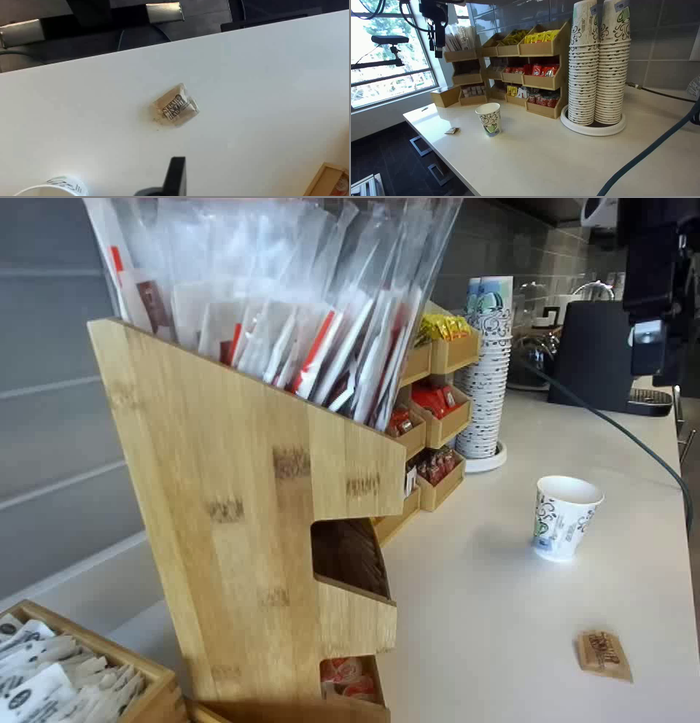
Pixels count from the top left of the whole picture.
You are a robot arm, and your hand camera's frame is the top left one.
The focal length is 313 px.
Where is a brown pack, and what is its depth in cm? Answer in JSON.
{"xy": [175, 107], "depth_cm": 44.7}
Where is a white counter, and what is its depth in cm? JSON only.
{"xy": [279, 81], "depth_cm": 49.4}
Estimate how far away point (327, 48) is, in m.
0.51
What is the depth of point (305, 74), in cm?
50.5
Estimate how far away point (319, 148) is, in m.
0.52
